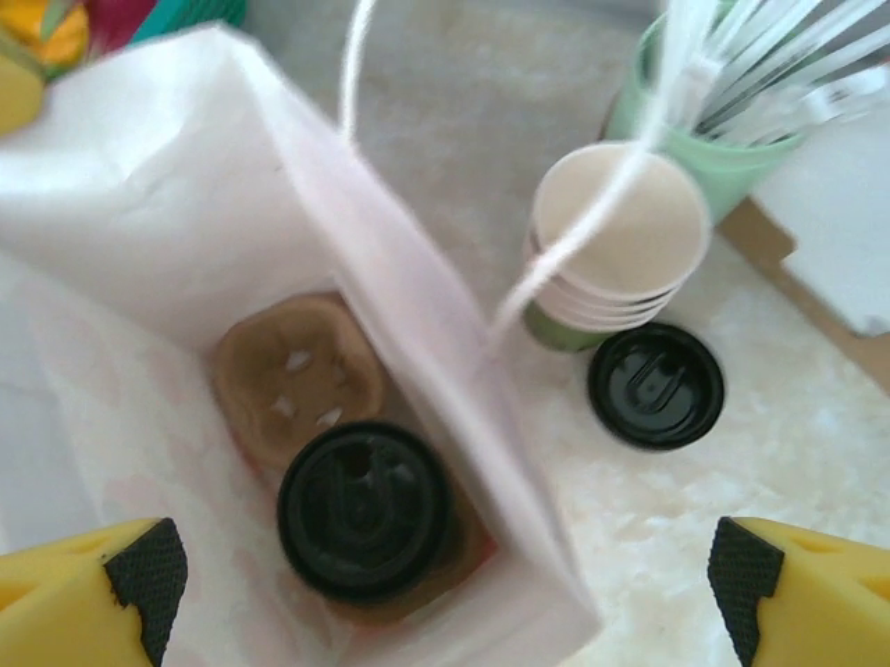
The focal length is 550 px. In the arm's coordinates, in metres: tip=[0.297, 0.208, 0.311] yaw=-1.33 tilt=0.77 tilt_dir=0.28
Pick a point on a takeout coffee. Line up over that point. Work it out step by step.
Takeout coffee: at (365, 509)
Where the gripper would land: (457, 528)
Error right in the picture ≈ -0.043 m
Error up in the picture ≈ 0.009 m
Picture right, in the arm's axes = (cos(yaw), sin(yaw)) = (cos(-1.33), sin(-1.33)) = (0.238, -0.971)
Picture up, in the arm's axes = (-sin(yaw), cos(yaw)) = (0.971, 0.238)
Move = error right × picture right + error up × picture up = -0.043 × (0.238, -0.971) + 0.009 × (0.971, 0.238) = (-0.001, 0.044) m
Target = tip + move = (0.297, 0.208) + (-0.001, 0.044) = (0.296, 0.252) m
Length of the move = √((-0.001)² + 0.044²) = 0.044 m
Already lined up (within 0.02 m)? 0.044 ≥ 0.02, so no
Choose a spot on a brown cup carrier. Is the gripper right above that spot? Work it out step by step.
Brown cup carrier: at (298, 370)
Where the gripper would land: (457, 528)
Error right in the picture ≈ -0.117 m
Error up in the picture ≈ 0.108 m
Picture right, in the arm's axes = (cos(yaw), sin(yaw)) = (cos(-1.33), sin(-1.33)) = (0.238, -0.971)
Picture up, in the arm's axes = (-sin(yaw), cos(yaw)) = (0.971, 0.238)
Move = error right × picture right + error up × picture up = -0.117 × (0.238, -0.971) + 0.108 × (0.971, 0.238) = (0.077, 0.139) m
Target = tip + move = (0.297, 0.208) + (0.077, 0.139) = (0.374, 0.347) m
Length of the move = √(0.077² + 0.139²) = 0.159 m
Lined up (within 0.02 m)? 0.159 ≥ 0.02, so no
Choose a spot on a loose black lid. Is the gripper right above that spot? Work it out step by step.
Loose black lid: at (654, 385)
Where the gripper would land: (457, 528)
Error right in the picture ≈ 0.139 m
Error up in the picture ≈ 0.093 m
Picture right, in the arm's axes = (cos(yaw), sin(yaw)) = (cos(-1.33), sin(-1.33)) = (0.238, -0.971)
Picture up, in the arm's axes = (-sin(yaw), cos(yaw)) = (0.971, 0.238)
Move = error right × picture right + error up × picture up = 0.139 × (0.238, -0.971) + 0.093 × (0.971, 0.238) = (0.123, -0.113) m
Target = tip + move = (0.297, 0.208) + (0.123, -0.113) = (0.420, 0.095) m
Length of the move = √(0.123² + (-0.113)²) = 0.167 m
Lined up (within 0.02 m)? 0.167 ≥ 0.02, so no
